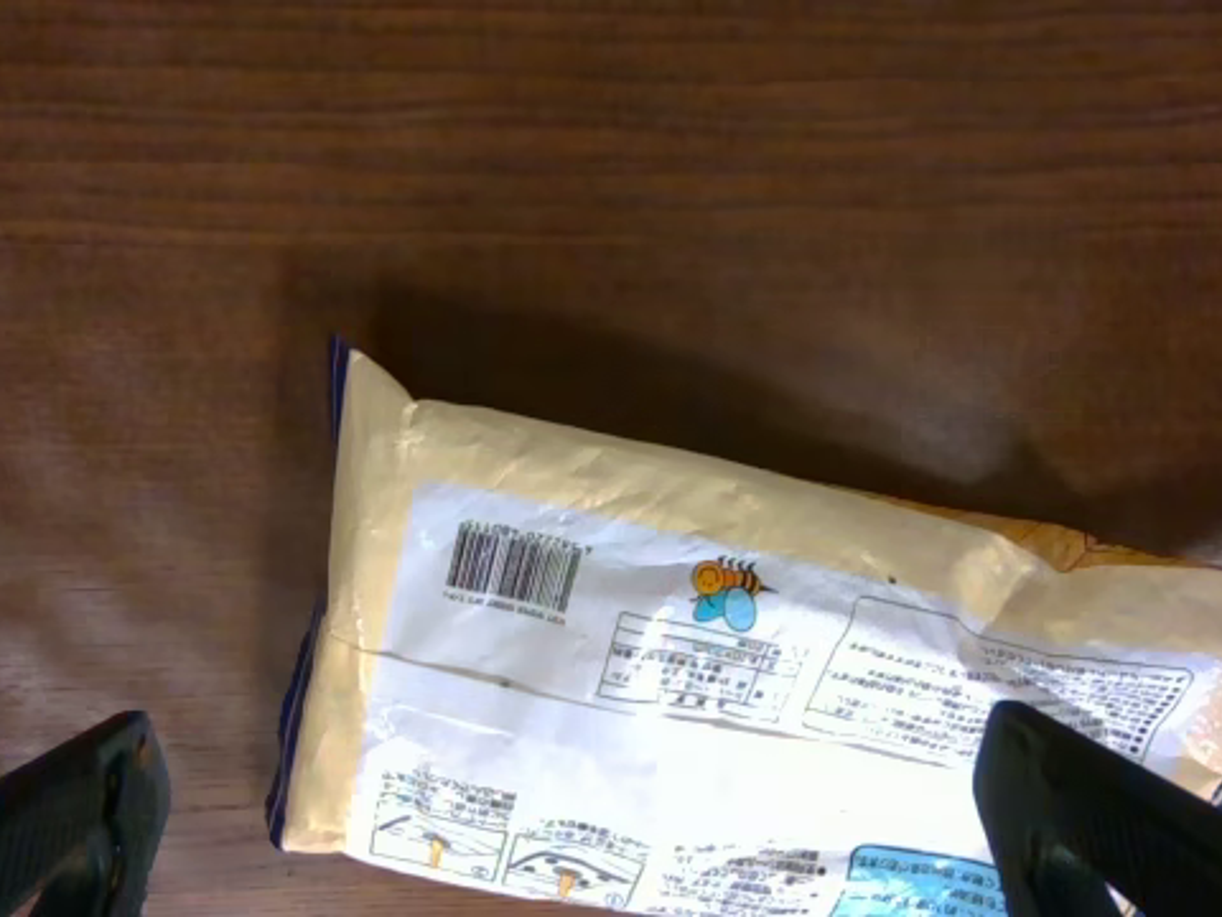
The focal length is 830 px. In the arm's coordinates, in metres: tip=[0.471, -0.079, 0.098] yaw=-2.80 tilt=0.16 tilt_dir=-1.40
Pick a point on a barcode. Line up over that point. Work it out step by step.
Barcode: at (515, 564)
Spot straight below the gripper: (564, 525)
Gap right in the image ~ -0.009 m
Gap up in the image ~ -0.008 m
Image right, in the arm's axes = (cos(yaw), sin(yaw)) = (cos(-2.80), sin(-2.80)) = (-0.942, -0.335)
Image up, in the arm's axes = (-sin(yaw), cos(yaw)) = (0.335, -0.942)
Move = gap right * image right + gap up * image up = -0.009 * (-0.942, -0.335) + (-0.008) * (0.335, -0.942) = (0.006, 0.011) m
Goal = tip + move = (0.471, -0.079) + (0.006, 0.011) = (0.477, -0.068) m
Length of the move = sqrt(0.006**2 + 0.011**2) = 0.013 m
Already lined up (within 0.02 m)? 0.013 < 0.02, so yes
